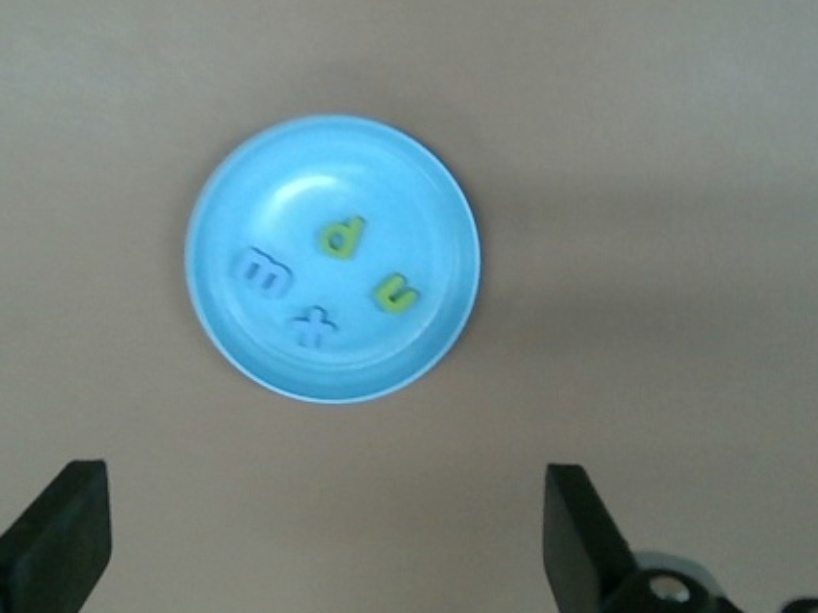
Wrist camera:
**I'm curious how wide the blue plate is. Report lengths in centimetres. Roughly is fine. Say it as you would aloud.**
twenty centimetres

